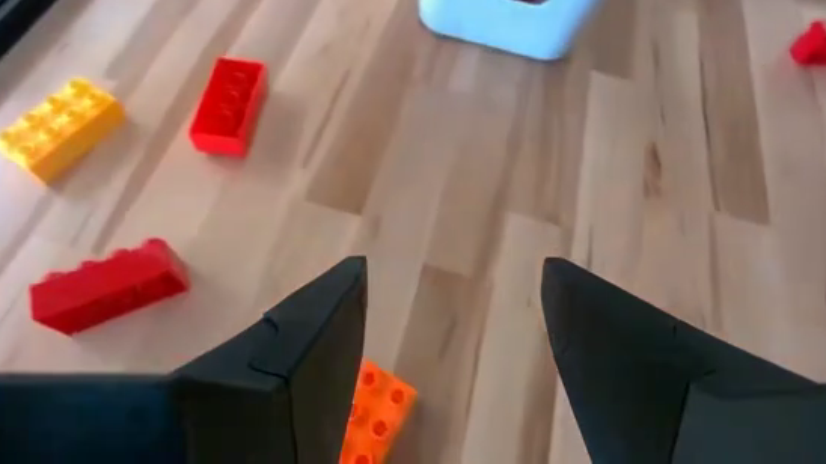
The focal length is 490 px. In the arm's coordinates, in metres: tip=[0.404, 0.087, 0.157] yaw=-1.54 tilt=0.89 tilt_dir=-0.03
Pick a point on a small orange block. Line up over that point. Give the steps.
Small orange block: pixel (377, 412)
Where the gripper would land: (417, 394)
Offset right in the image: about -0.019 m
Offset up in the image: about -0.008 m
Image right, in the arm's axes = (cos(yaw), sin(yaw)) = (cos(-1.54), sin(-1.54)) = (0.031, -1.000)
Image up, in the arm's axes = (-sin(yaw), cos(yaw)) = (1.000, 0.031)
Move = offset right * image right + offset up * image up = -0.019 * (0.031, -1.000) + (-0.008) * (1.000, 0.031) = (-0.009, 0.019) m
Target = tip + move = (0.404, 0.087) + (-0.009, 0.019) = (0.395, 0.106) m
Length of the move = sqrt((-0.009)^2 + 0.019^2) = 0.021 m
Already lined up (within 0.02 m)? 0.021 >= 0.02, so no
